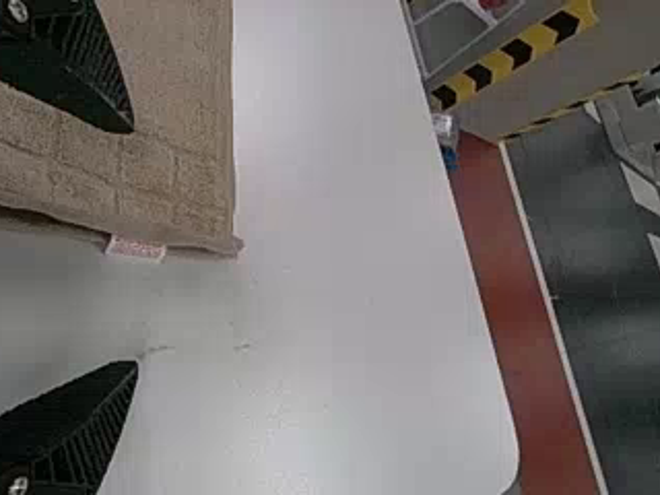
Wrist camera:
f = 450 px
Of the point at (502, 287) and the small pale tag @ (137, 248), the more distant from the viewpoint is the point at (502, 287).
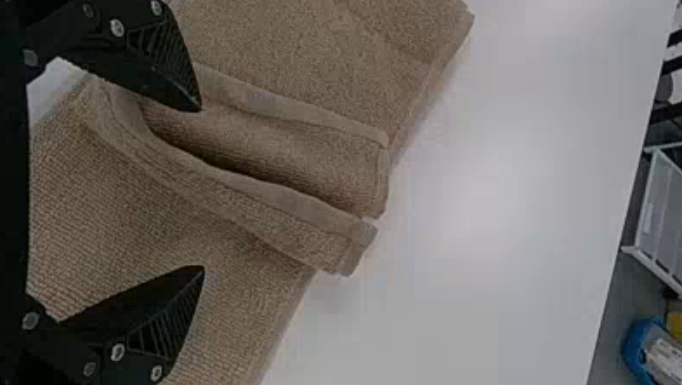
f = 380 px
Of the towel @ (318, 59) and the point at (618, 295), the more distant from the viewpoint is the point at (618, 295).
